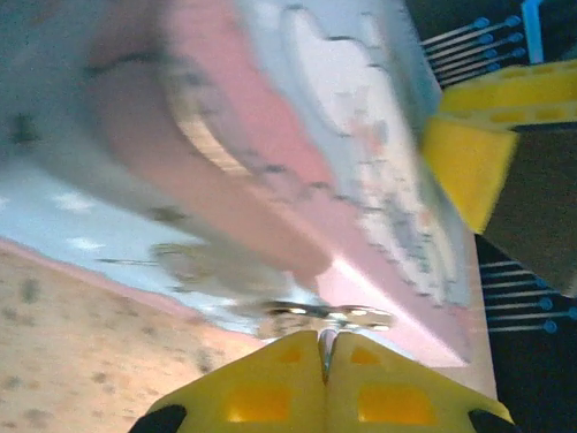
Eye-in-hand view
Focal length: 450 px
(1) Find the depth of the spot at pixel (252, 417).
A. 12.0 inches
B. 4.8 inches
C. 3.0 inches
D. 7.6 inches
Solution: C
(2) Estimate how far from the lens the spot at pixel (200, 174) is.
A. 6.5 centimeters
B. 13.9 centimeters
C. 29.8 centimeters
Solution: A
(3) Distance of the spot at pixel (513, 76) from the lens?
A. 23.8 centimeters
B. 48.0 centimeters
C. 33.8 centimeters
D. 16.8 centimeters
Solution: D
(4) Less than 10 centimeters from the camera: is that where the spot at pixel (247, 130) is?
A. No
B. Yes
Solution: B
